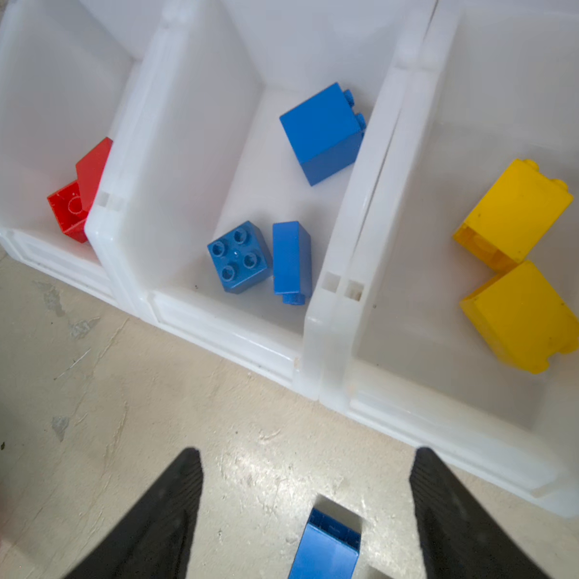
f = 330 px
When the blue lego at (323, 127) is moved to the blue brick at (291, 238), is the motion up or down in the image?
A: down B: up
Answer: A
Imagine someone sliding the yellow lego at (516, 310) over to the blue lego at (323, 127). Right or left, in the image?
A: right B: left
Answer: B
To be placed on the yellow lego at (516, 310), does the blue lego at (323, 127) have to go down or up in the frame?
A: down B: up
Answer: A
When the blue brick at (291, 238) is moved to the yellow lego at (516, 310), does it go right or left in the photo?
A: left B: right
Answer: B
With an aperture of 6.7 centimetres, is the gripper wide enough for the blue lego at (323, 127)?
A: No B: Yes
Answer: B
